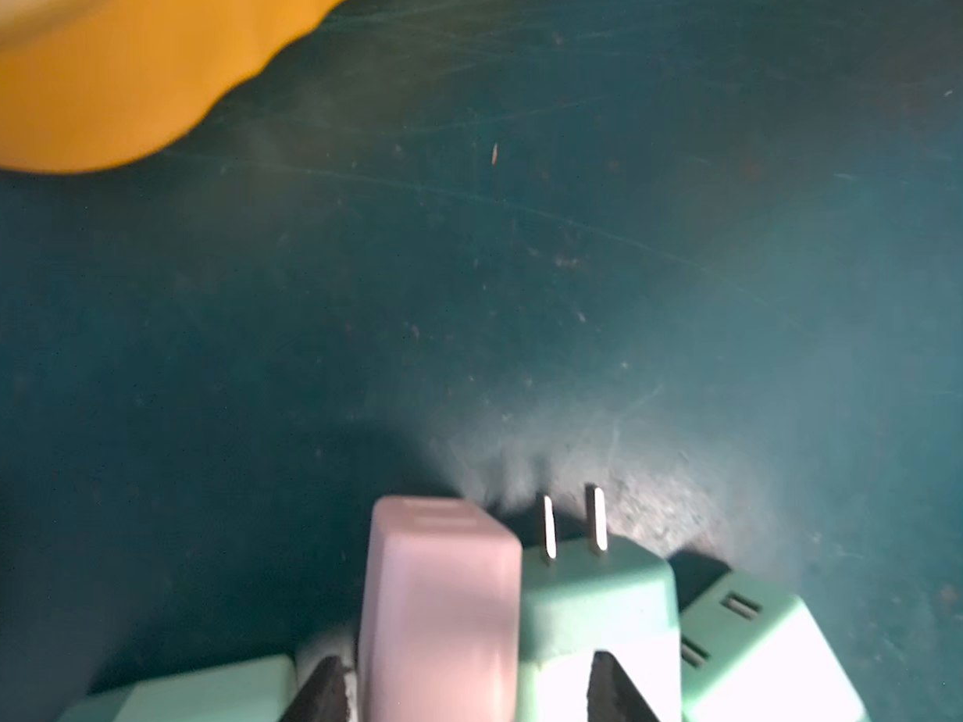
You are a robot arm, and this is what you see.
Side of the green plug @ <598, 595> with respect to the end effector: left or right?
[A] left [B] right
B
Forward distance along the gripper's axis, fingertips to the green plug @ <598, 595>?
1.2 cm
